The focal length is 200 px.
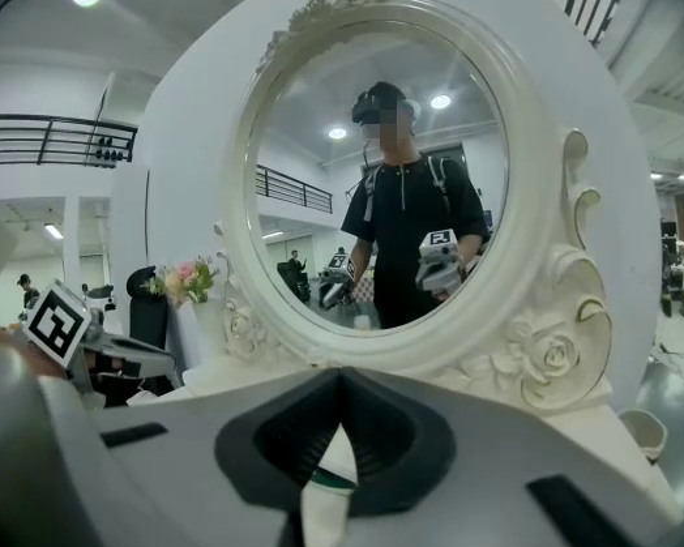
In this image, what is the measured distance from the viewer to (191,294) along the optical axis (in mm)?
420

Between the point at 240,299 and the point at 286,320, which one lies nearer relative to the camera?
the point at 286,320

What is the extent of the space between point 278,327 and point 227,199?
29.1cm

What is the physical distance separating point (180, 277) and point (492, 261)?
0.54 meters

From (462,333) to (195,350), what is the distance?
0.90 m

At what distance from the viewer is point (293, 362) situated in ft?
1.08

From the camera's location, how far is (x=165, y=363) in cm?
19.0

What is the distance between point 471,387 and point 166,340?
1.23 metres

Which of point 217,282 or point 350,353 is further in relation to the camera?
point 217,282

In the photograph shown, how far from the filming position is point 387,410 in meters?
0.07

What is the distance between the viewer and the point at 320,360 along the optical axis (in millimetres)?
227

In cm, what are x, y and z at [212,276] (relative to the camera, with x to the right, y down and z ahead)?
(-30.3, 0.7, 41.0)

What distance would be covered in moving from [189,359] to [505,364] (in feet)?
3.46

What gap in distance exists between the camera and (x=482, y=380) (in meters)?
0.19

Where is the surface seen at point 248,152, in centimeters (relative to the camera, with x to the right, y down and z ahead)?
(-20.6, -27.0, 37.0)

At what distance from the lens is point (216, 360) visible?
1.395ft

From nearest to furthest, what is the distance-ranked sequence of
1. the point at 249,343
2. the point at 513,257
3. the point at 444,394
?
1. the point at 444,394
2. the point at 513,257
3. the point at 249,343

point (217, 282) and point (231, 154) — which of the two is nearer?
point (231, 154)

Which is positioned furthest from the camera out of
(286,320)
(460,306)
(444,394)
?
(286,320)

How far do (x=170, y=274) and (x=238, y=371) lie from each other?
0.27m

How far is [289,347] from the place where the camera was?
31.5 cm

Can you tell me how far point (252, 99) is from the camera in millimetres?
323

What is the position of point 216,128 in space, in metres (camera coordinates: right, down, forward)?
(-0.355, -0.410, 0.421)
